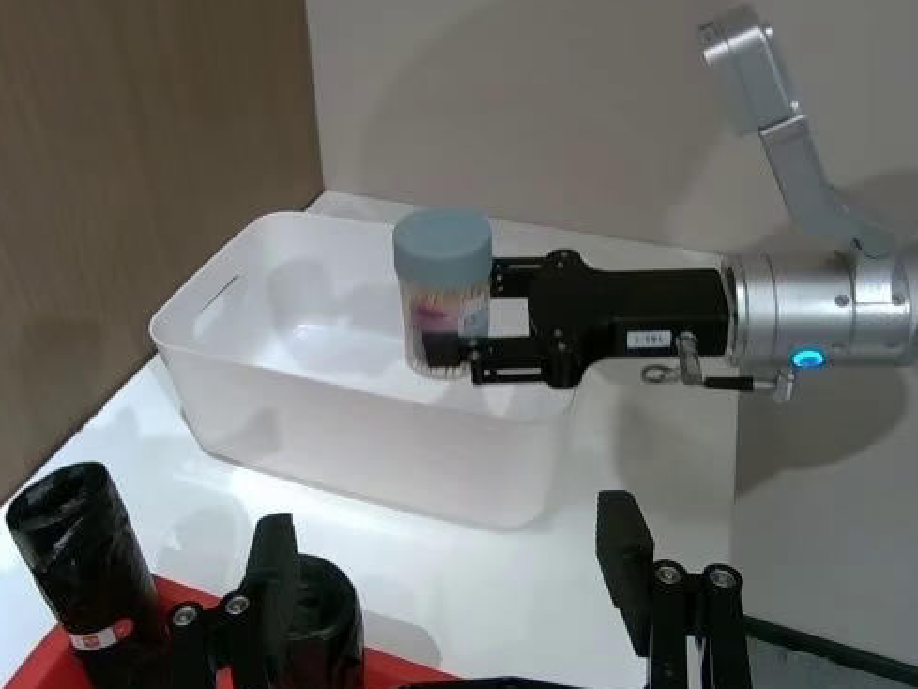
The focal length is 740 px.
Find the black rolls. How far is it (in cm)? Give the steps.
Pixel: (94, 566)
Edges: (63, 626), (155, 580)
Size in pixels = √((155 - 63)² + (626 - 580)²) = 103 px
Real size ≈ 4.6 cm
Distance = focal length · real size / size in pixels = 740 · 4.6 / 103 = 33.0 cm
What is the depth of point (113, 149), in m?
0.578
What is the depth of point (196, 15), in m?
0.640
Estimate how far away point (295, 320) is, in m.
0.692
